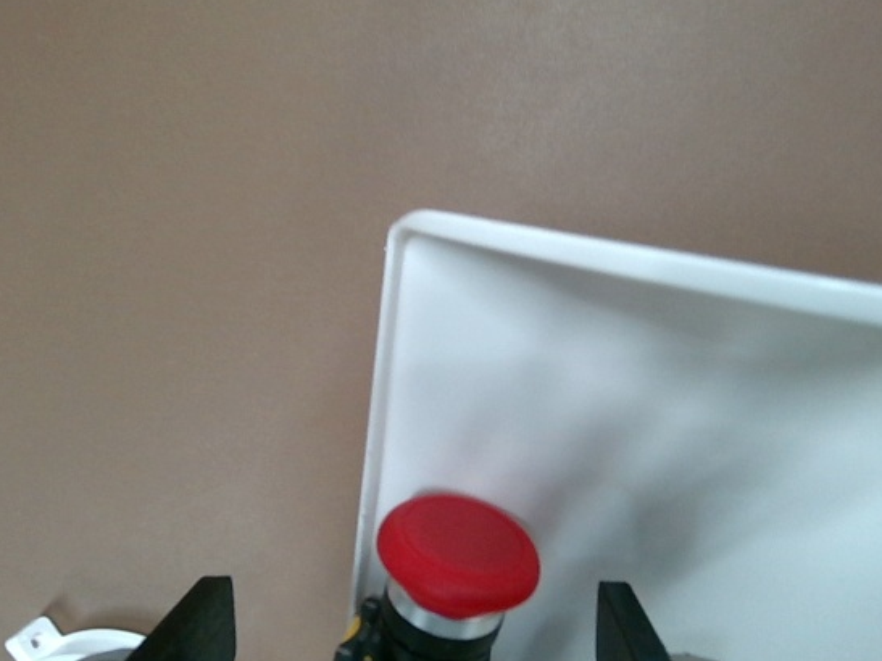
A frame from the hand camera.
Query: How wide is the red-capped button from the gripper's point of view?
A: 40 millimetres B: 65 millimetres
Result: A
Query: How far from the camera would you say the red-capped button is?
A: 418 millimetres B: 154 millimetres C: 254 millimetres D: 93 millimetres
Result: B
